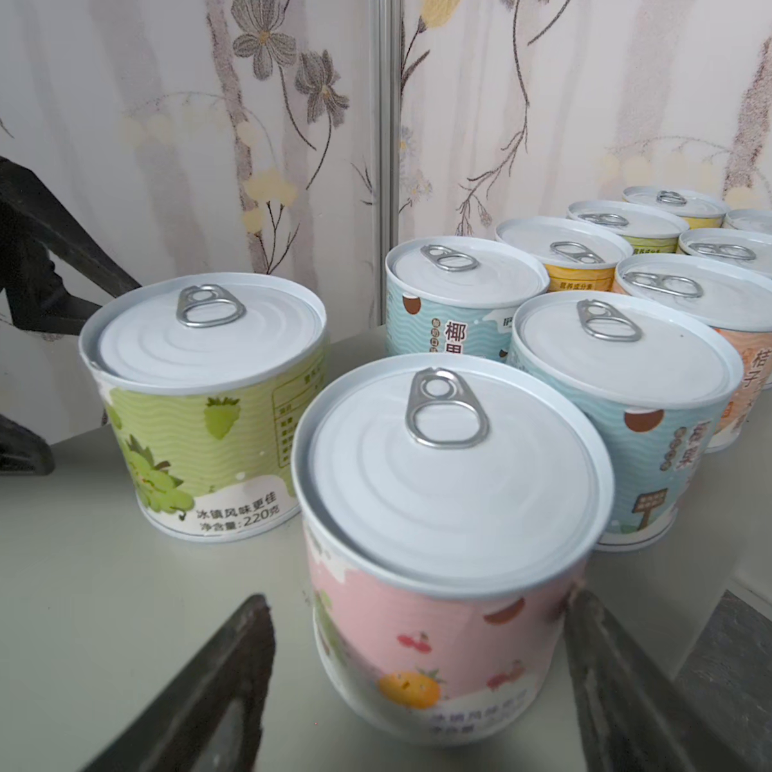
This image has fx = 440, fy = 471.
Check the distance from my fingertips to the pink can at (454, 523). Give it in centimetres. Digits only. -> 2.3
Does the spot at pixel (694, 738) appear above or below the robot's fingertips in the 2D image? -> below
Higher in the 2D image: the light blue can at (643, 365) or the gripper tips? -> the light blue can at (643, 365)
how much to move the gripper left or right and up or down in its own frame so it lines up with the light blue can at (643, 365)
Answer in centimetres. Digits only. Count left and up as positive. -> (-7.6, 2.4)
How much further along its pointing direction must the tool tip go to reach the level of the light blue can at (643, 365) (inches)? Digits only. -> 2.6
